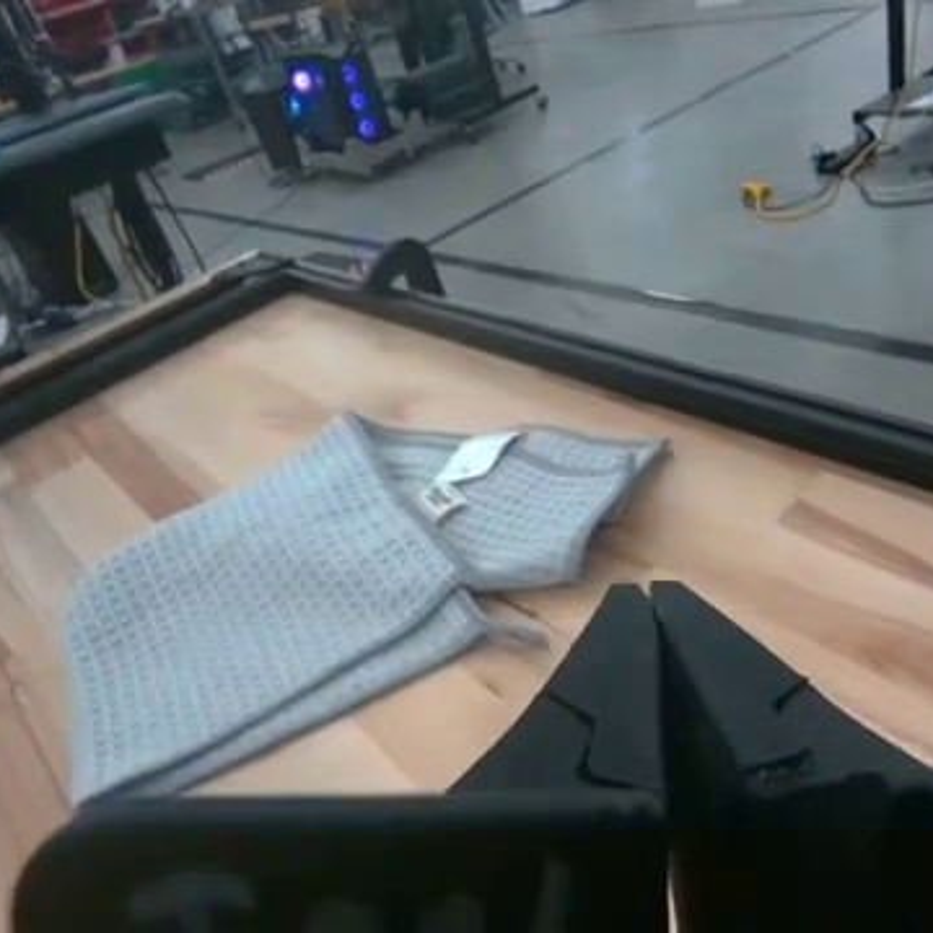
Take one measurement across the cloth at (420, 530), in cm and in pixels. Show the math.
Real size ≈ 27.8 cm
Edge pixels: (67, 691), (619, 440)
Size in pixels = √((619 − 67)² + (691 − 440)²) = 606 px
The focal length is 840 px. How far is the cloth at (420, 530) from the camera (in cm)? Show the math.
Distance from the camera = focal length × real size / size in pixels = 840 × 27.8 / 606 = 38.5 cm
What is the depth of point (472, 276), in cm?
317.8
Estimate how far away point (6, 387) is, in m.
0.694
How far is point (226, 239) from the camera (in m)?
4.439
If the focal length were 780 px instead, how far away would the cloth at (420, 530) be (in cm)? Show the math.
Distance from the camera = focal length × real size / size in pixels = 780 × 27.8 / 606 = 35.8 cm
